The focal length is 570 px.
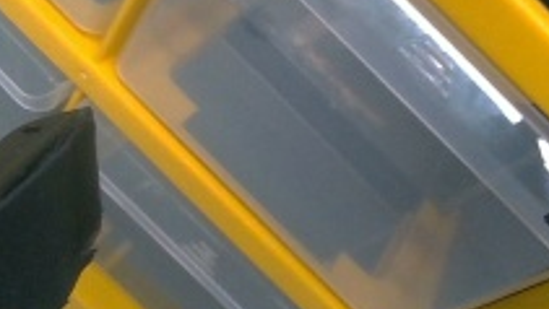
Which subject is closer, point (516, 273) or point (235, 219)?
point (516, 273)

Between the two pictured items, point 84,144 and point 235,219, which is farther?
point 235,219

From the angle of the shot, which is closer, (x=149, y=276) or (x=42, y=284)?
(x=42, y=284)

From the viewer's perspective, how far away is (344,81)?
12.7 cm

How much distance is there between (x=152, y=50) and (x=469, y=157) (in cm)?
8.6

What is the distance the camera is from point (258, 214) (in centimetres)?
16.4

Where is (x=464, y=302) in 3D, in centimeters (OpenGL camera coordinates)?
(4.8, -3.7, -14.4)

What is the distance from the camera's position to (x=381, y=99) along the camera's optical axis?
4.91 inches

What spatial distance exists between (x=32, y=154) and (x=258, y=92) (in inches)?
2.80

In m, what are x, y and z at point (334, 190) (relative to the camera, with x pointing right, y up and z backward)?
(0.015, -0.009, -0.146)

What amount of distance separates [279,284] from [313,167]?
4.4 centimetres

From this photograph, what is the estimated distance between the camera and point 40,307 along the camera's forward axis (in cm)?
7.8

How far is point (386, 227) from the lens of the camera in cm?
14.4

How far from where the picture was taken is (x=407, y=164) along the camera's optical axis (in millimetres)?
131

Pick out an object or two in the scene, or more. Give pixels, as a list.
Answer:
- clear drawer (342, 136)

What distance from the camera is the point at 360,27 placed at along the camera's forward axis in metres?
0.106

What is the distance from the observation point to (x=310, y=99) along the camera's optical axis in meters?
0.134

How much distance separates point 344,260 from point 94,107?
3.36 inches
